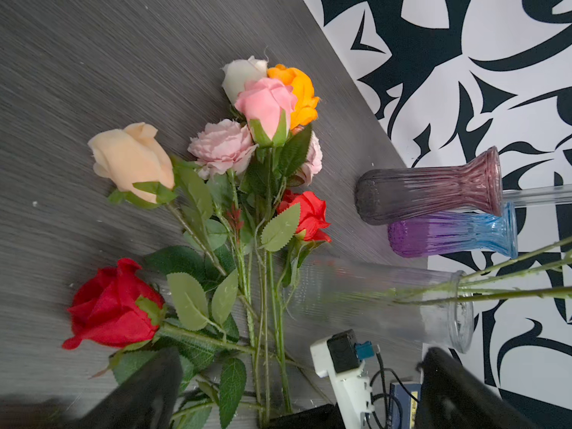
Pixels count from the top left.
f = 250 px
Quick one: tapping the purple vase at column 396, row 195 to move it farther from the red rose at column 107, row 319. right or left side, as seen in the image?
left
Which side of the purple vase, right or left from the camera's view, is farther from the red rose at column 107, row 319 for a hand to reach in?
right
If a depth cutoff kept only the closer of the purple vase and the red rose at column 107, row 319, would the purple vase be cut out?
yes
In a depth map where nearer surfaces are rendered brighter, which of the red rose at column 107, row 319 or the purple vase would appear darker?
the purple vase
